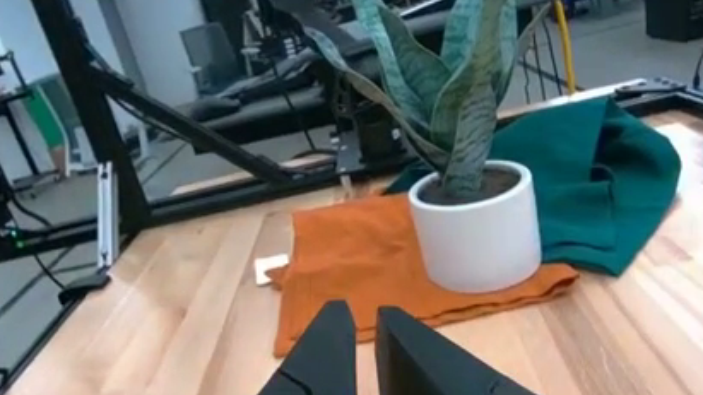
How much distance separates the camera from the spot at pixel 223,380?
1) 22.4in
2) 15.9in
=> 2) 15.9in
Depth reading at the spot at pixel 640,141?
1) 4.8in
2) 22.5in
3) 48.7in
4) 10.4in
=> 2) 22.5in
400in — is the spot at pixel 141,52 closer than that to the camera?
1) Yes
2) No
=> 1) Yes
Checking: how far is the spot at pixel 426,366 from my camera right now?
1) 3.1in
2) 4.4in
=> 1) 3.1in
Distance of the spot at pixel 113,282 from the lens?
1) 35.3in
2) 50.8in
3) 24.6in
=> 3) 24.6in
I want to know how far the spot at pixel 254,358 is from the camera.
1) 26.4in
2) 16.6in
=> 2) 16.6in
Tell me the distance from the viewpoint to the spot at pixel 645,182.
1) 13.6in
2) 21.2in
=> 2) 21.2in
